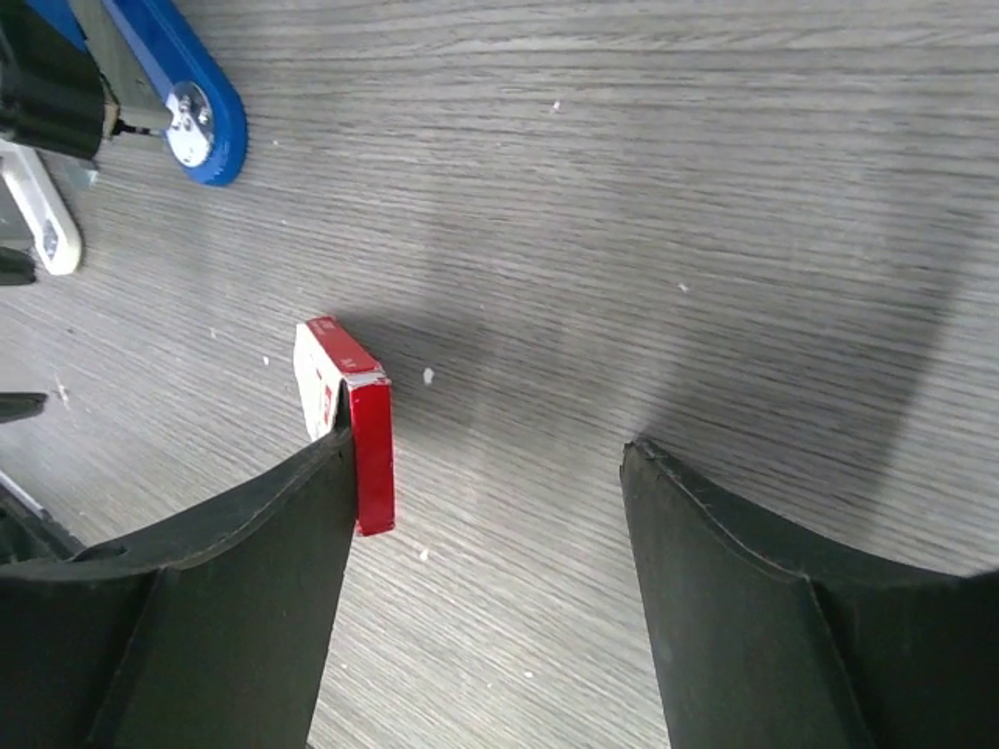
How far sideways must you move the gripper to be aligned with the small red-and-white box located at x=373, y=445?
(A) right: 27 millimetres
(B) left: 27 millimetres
(B) left: 27 millimetres
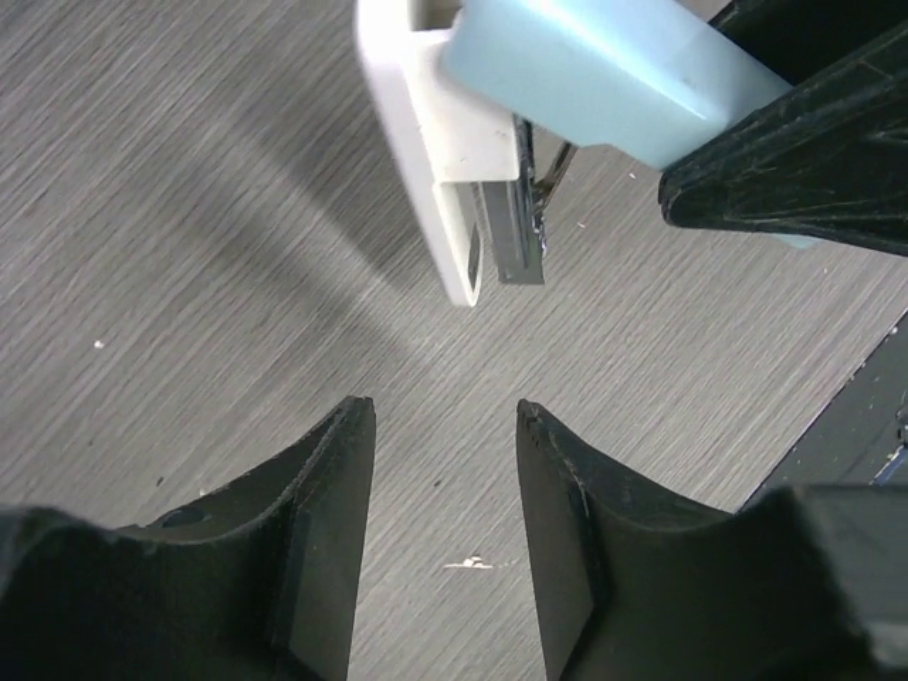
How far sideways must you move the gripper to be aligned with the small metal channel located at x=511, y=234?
Right: 18 millimetres
